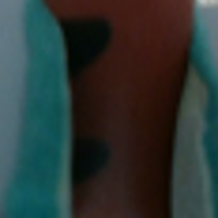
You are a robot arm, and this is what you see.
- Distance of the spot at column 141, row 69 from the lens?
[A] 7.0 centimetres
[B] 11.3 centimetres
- A
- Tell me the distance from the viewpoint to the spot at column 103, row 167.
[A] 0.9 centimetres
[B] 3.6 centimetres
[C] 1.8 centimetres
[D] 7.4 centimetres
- D
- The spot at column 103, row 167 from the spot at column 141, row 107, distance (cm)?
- 1.0 centimetres
